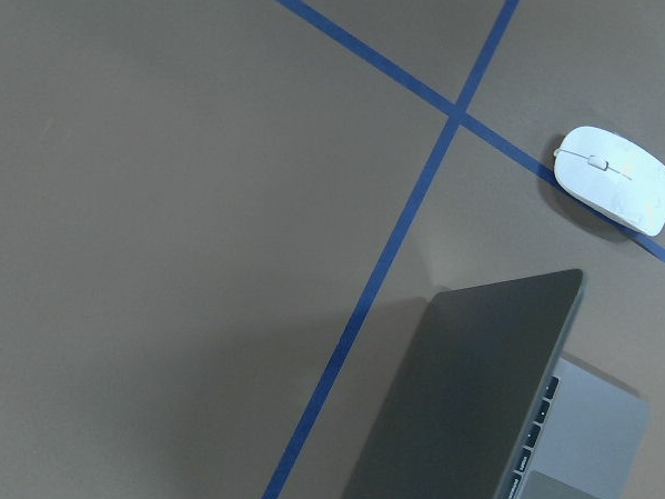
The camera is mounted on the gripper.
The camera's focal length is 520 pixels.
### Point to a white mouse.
(614, 178)

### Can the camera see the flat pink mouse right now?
No

